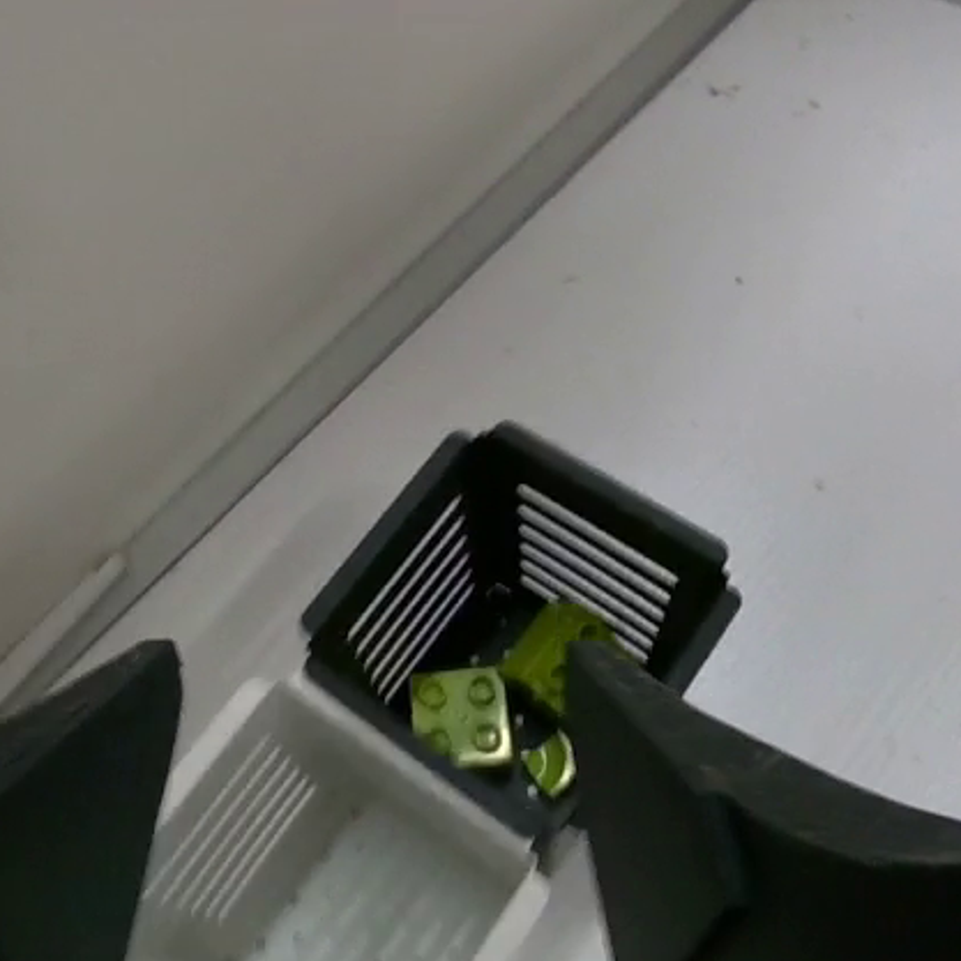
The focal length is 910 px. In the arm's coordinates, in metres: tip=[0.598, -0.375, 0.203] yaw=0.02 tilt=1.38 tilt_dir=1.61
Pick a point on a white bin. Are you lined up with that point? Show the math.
White bin: pixel (335, 916)
Where the gripper would land if lowered straight down: (407, 764)
Gap right in the picture ≈ -0.035 m
Gap up in the picture ≈ -0.020 m
Picture right, in the arm's axes = (cos(yaw), sin(yaw)) = (cos(0.02), sin(0.02)) = (1.000, 0.020)
Picture up, in the arm's axes = (-sin(yaw), cos(yaw)) = (-0.020, 1.000)
Move = gap right · picture right + gap up · picture up = -0.035 · (1.000, 0.020) + (-0.020) · (-0.020, 1.000) = (-0.035, -0.021) m
Goal = tip + move = (0.598, -0.375) + (-0.035, -0.021) = (0.563, -0.396) m
Distance to move = √((-0.035)² + (-0.021)²) = 0.041 m
Lined up (within 0.02 m)? 0.041 ≥ 0.02, so no
